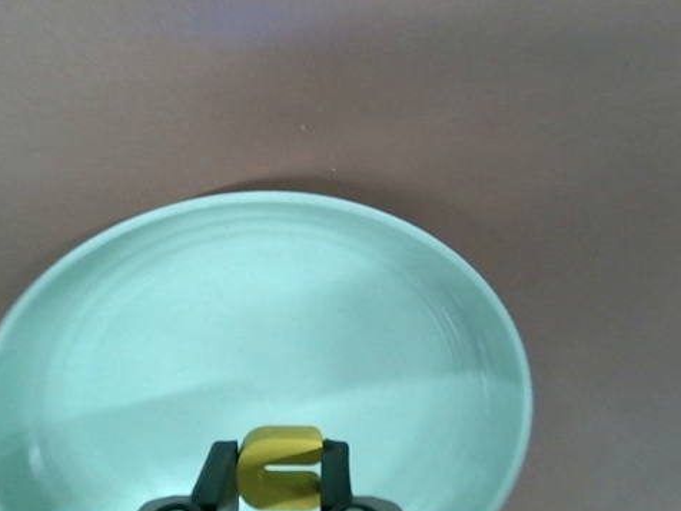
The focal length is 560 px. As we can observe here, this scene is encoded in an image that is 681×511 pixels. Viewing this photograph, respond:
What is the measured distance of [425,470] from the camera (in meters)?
0.23

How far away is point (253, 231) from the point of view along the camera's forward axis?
0.590 feet

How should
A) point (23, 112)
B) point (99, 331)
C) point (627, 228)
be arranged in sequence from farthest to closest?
1. point (627, 228)
2. point (99, 331)
3. point (23, 112)

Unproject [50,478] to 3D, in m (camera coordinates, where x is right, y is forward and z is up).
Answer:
(-0.109, 0.200, -0.084)

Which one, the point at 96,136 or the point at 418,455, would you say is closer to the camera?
the point at 96,136

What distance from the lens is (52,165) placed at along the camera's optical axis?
0.566ft

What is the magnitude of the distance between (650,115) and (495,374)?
10.7cm

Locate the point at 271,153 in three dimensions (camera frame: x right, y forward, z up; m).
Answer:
(-0.023, 0.183, 0.033)

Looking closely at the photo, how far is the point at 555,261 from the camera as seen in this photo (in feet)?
0.71

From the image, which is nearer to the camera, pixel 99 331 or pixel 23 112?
pixel 23 112

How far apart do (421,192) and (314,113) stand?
0.153ft

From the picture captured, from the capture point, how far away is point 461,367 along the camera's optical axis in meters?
0.21

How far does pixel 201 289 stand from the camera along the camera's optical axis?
0.617 feet

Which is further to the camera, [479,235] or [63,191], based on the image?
[479,235]

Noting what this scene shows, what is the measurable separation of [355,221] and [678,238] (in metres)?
0.14

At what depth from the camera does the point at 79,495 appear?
0.683ft

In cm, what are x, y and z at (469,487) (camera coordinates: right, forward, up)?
(5.4, 22.8, -9.6)

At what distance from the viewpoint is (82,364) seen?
0.623 ft

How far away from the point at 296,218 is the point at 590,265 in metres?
0.12

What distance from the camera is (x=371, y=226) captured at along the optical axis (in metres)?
0.18

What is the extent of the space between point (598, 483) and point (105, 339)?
0.764 feet

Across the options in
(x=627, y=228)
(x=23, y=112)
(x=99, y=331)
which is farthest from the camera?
(x=627, y=228)

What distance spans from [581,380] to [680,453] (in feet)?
0.25
